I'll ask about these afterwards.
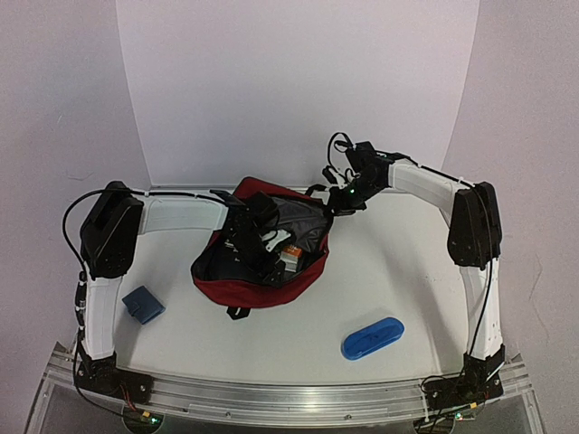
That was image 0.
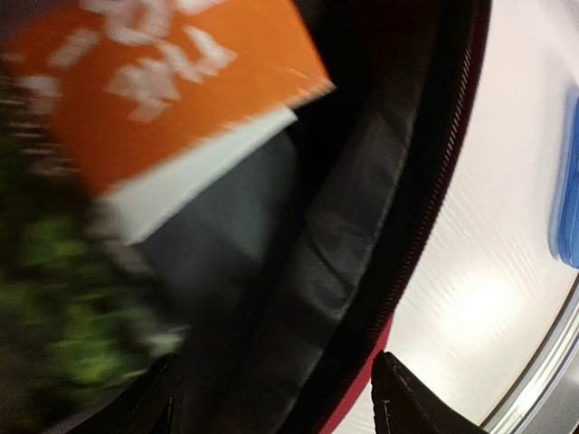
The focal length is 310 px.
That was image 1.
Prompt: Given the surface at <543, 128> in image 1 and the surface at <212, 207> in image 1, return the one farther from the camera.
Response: The surface at <543, 128> in image 1.

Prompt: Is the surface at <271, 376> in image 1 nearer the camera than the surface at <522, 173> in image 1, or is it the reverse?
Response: The surface at <271, 376> in image 1.

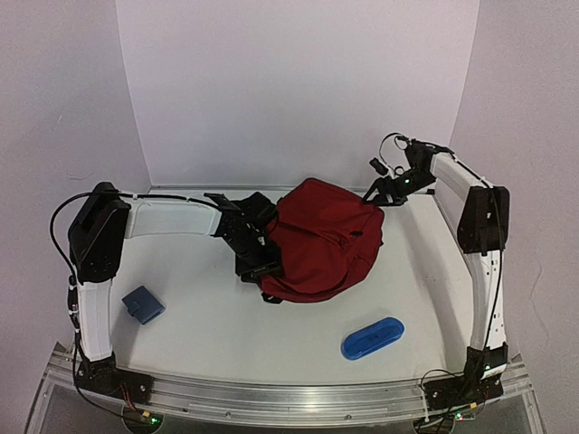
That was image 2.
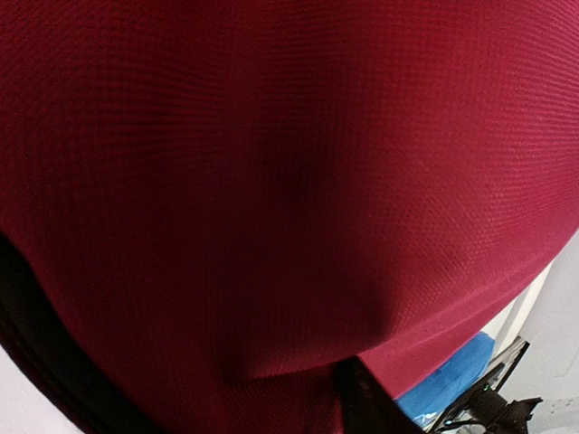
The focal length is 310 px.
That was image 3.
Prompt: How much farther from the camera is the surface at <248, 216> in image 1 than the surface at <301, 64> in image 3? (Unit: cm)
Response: 5.3 centimeters.

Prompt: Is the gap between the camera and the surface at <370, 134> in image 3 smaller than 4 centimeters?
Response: No.

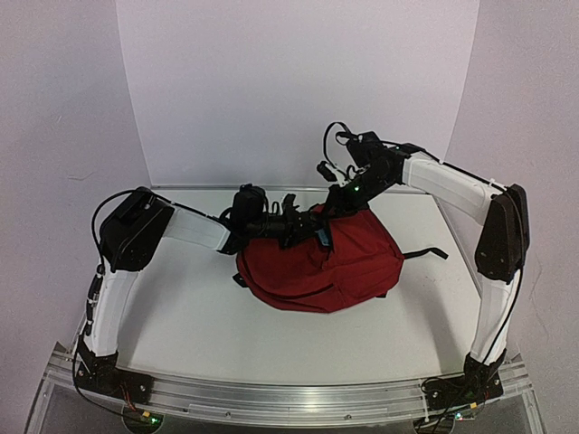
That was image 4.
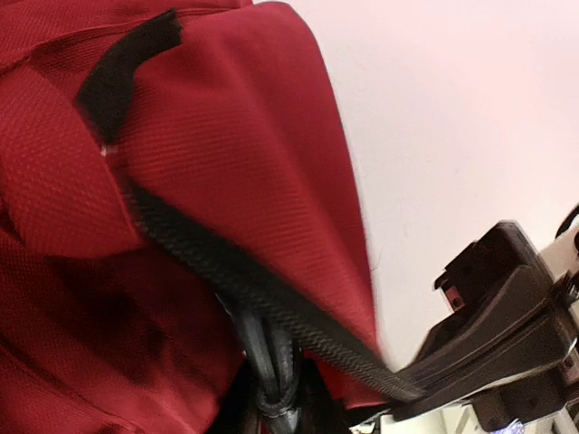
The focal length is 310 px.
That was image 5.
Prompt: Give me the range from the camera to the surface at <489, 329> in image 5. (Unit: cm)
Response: 8.6 centimeters.

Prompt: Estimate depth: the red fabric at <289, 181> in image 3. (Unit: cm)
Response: 7.9 centimeters.

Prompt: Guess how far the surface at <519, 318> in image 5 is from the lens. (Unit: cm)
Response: 8.7 centimeters.

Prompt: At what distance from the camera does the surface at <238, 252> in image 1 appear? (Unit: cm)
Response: 12.4 centimeters.

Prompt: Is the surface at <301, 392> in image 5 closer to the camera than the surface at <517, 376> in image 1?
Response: Yes.

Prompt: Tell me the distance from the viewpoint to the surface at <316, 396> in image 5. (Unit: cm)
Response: 6.9 centimeters.

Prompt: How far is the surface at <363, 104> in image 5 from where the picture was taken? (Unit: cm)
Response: 53.9 centimeters.

